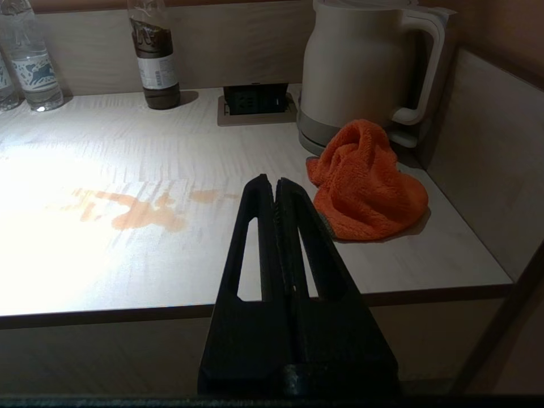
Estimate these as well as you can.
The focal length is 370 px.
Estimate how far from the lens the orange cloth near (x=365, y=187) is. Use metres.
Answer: 0.345 m
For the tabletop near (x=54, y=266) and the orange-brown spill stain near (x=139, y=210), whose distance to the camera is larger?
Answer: The orange-brown spill stain
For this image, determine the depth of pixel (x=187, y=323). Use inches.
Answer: 12.5 in
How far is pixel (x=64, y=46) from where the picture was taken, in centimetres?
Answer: 62.5 cm
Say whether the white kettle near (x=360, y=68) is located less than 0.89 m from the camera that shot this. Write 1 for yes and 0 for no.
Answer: 1
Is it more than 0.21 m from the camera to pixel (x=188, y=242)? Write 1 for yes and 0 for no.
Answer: 1
